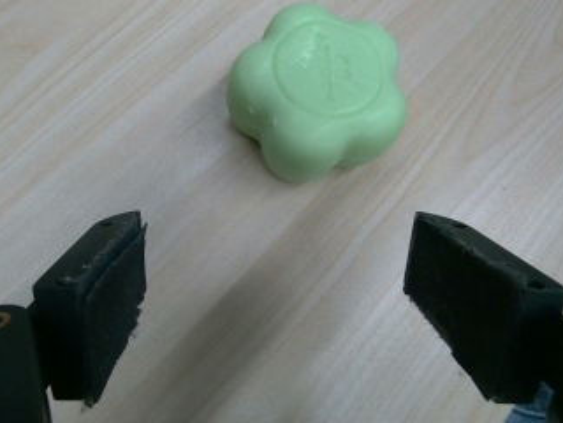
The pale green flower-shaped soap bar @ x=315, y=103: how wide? About 2.5 inches across.
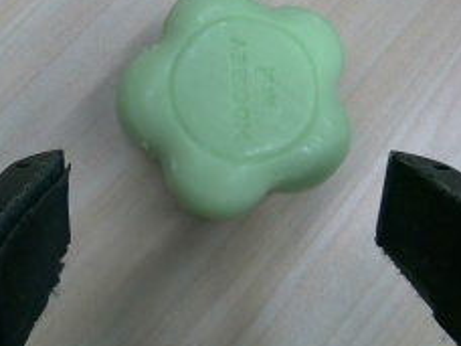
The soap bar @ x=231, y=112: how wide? About 2.3 inches across.
